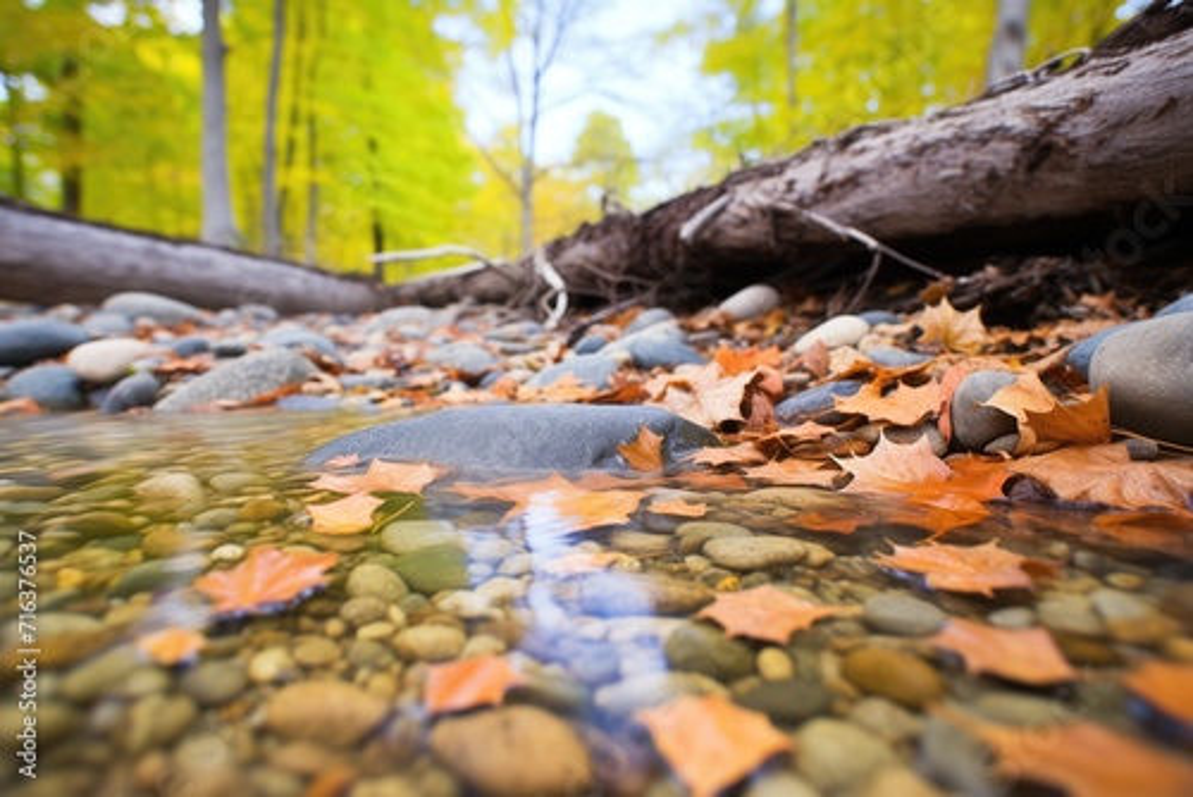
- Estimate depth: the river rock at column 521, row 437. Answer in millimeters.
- 612mm
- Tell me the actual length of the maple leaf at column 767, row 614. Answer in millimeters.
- 72mm
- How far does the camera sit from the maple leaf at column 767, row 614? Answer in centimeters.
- 32.9cm
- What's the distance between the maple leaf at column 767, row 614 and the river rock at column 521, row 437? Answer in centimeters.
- 32.5cm
